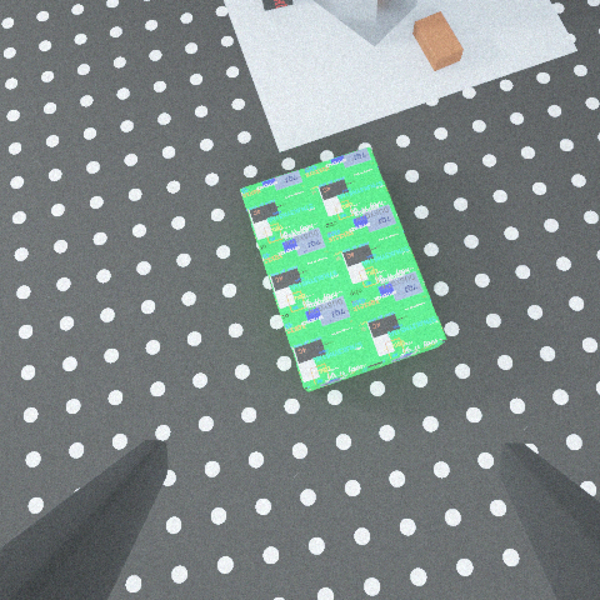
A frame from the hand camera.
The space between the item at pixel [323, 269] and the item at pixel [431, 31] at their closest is 13.7 centimetres.
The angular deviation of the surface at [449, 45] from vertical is 89°.
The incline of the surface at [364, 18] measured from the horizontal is 90°.
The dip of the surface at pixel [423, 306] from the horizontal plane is 0°.
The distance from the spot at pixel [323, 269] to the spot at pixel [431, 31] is 29.8 centimetres.
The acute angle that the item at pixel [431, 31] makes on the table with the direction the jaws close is 65°.
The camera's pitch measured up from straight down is 14°.
